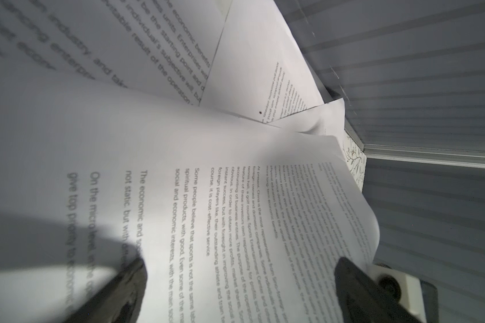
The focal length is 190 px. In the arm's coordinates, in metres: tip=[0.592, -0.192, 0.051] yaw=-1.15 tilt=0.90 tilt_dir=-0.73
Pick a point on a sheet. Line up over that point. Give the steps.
Sheet: pixel (105, 174)
Going straight down, the gripper lands at: (197, 246)
Gap right in the image ~ -0.043 m
Gap up in the image ~ 0.047 m
Image right, in the arm's axes = (cos(yaw), sin(yaw)) = (cos(-1.15), sin(-1.15)) = (0.408, -0.913)
Image up, in the arm's axes = (-sin(yaw), cos(yaw)) = (0.913, 0.408)
Move = gap right * image right + gap up * image up = -0.043 * (0.408, -0.913) + 0.047 * (0.913, 0.408) = (0.025, 0.058) m
Target = tip + move = (0.592, -0.192) + (0.025, 0.058) = (0.617, -0.134) m
Length of the move = sqrt(0.025**2 + 0.058**2) = 0.063 m
Already lined up (within 0.02 m)? 0.063 >= 0.02, so no
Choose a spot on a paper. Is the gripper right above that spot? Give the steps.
Paper: pixel (136, 37)
Going straight down, the gripper lands at: (197, 246)
Gap right in the image ~ -0.027 m
Gap up in the image ~ 0.100 m
Image right, in the arm's axes = (cos(yaw), sin(yaw)) = (cos(-1.15), sin(-1.15)) = (0.408, -0.913)
Image up, in the arm's axes = (-sin(yaw), cos(yaw)) = (0.913, 0.408)
Move = gap right * image right + gap up * image up = -0.027 * (0.408, -0.913) + 0.100 * (0.913, 0.408) = (0.080, 0.065) m
Target = tip + move = (0.592, -0.192) + (0.080, 0.065) = (0.672, -0.127) m
Length of the move = sqrt(0.080**2 + 0.065**2) = 0.103 m
Lined up (within 0.02 m)? 0.103 >= 0.02, so no
